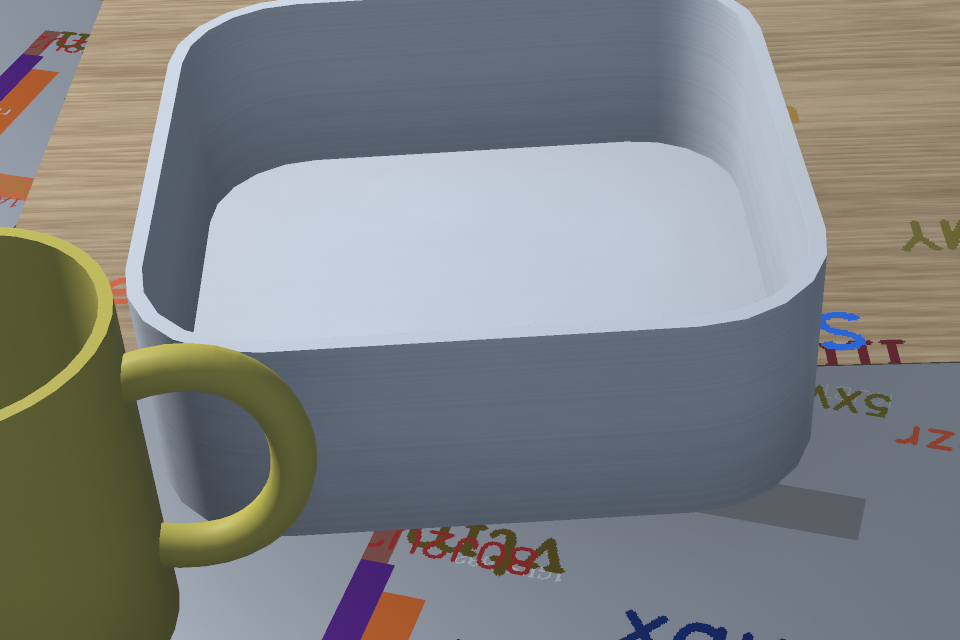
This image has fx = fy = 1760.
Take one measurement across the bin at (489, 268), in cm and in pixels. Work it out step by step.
Physical size ≈ 16.2 cm
Endpoints: (126, 268), (825, 268)
Apparent size = 825 − 126 = 699 px
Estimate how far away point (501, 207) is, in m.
0.52
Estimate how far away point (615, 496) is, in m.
0.42
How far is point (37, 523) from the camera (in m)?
0.35
